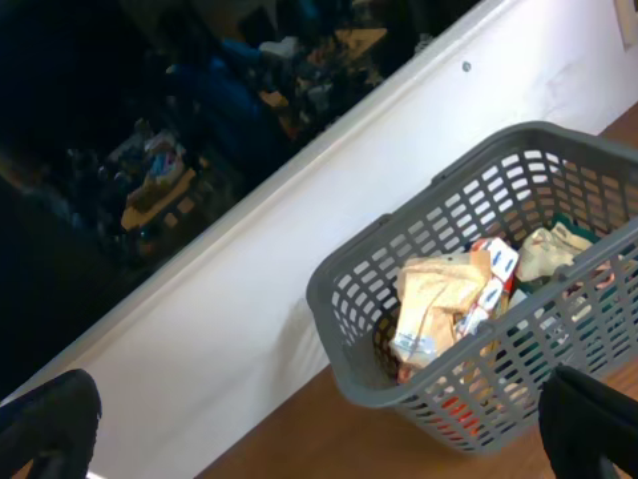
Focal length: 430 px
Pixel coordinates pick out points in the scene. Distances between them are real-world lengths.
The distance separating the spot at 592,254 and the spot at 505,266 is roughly 0.235 m.
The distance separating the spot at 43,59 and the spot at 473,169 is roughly 0.666 m.
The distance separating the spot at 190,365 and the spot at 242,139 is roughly 0.432 m.
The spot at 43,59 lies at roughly 0.635 m from the camera.
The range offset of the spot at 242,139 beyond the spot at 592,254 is 0.345 m.
